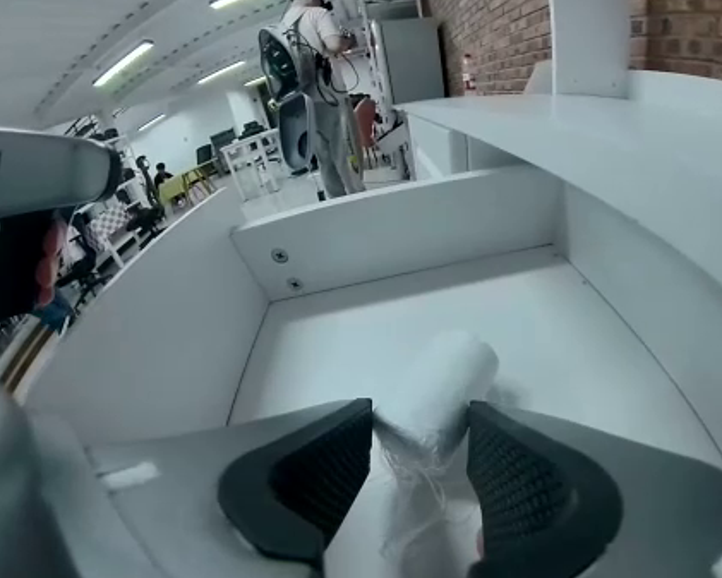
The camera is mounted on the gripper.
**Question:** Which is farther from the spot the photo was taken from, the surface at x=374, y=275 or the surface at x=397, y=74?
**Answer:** the surface at x=397, y=74

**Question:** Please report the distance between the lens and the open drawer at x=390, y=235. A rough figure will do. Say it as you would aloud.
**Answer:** two hundred eight millimetres

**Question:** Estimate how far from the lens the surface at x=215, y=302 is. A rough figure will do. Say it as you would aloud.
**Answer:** one hundred ninety-one millimetres

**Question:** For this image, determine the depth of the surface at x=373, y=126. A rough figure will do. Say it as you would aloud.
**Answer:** two thousand nine hundred eighty-three millimetres

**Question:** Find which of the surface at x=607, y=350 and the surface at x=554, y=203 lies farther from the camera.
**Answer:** the surface at x=554, y=203

